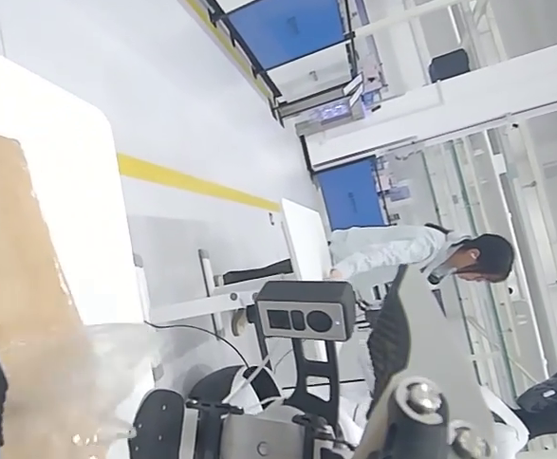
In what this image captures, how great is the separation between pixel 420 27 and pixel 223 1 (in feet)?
9.121

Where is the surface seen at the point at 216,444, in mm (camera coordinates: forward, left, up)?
(293, 39, -143)

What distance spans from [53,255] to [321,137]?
5603mm

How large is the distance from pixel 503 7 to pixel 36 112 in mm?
5949

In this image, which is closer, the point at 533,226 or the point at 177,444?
the point at 177,444

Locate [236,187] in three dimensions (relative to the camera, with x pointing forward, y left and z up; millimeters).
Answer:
(3340, 298, 308)

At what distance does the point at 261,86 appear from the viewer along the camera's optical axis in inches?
188.24

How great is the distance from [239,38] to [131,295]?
3.826 m

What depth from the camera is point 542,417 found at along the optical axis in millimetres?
1740

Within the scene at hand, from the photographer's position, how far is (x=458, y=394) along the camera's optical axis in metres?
0.093

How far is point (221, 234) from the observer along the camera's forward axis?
285.5cm

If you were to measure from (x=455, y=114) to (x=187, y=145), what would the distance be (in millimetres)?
3199

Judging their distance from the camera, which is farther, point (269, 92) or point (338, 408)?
point (269, 92)

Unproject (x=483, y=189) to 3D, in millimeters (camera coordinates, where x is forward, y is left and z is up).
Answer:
(6145, -2424, 479)

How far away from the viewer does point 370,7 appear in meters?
5.223

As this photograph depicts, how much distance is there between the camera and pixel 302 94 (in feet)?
17.710

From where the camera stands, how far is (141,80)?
2.208 meters

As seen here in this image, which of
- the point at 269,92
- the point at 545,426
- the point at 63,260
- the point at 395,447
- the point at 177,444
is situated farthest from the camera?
the point at 269,92

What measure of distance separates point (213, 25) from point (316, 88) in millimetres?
1978

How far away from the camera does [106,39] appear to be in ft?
6.339

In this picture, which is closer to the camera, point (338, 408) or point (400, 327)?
point (400, 327)

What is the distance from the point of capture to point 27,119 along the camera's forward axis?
442 mm

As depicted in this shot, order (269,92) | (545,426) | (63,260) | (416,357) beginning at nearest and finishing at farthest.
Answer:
(416,357), (63,260), (545,426), (269,92)
